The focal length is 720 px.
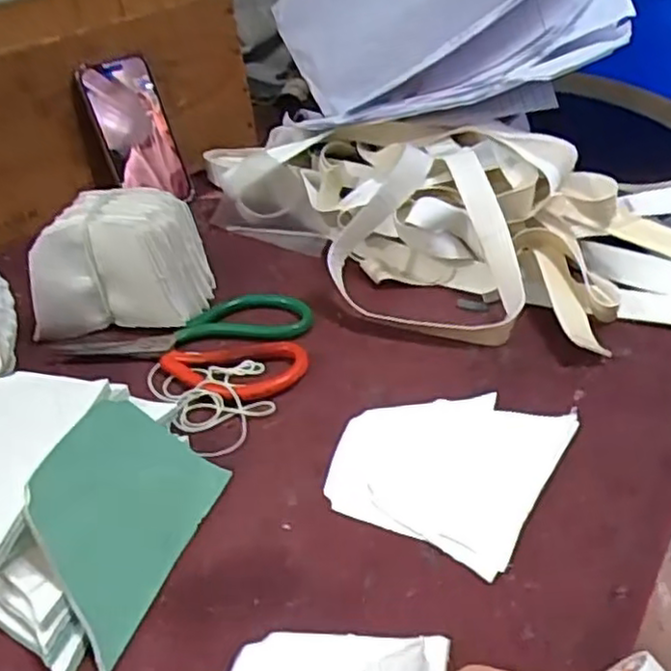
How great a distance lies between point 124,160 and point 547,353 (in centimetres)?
43.2

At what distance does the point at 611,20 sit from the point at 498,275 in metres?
0.220

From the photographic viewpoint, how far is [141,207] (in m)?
0.523

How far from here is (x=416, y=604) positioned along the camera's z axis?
34.4 cm

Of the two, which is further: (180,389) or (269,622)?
(180,389)

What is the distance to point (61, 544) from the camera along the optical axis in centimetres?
33.5

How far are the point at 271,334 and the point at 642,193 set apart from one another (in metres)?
0.317

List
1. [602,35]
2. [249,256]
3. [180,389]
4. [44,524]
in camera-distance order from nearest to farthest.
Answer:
1. [44,524]
2. [180,389]
3. [602,35]
4. [249,256]

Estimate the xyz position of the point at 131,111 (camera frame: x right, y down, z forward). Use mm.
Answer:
(-193, -212, 680)

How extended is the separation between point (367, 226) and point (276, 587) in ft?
0.914

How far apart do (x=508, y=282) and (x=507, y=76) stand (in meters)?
0.179

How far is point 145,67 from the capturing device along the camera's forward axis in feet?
2.231

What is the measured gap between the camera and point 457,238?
0.541m

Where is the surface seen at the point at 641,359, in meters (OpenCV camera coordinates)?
(0.204, 0.016, 0.478)

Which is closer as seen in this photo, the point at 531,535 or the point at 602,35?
the point at 531,535

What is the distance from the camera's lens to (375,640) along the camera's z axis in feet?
1.057

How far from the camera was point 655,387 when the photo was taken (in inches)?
17.98

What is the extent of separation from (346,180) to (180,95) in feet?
0.752

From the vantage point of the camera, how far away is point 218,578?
37.2 cm

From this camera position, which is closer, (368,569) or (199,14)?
(368,569)

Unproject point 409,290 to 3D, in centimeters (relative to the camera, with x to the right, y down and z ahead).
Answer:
(5.8, -3.5, 56.3)

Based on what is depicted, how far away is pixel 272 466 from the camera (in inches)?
16.96

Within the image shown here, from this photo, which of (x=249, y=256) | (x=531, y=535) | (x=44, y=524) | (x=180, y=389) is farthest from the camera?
(x=249, y=256)
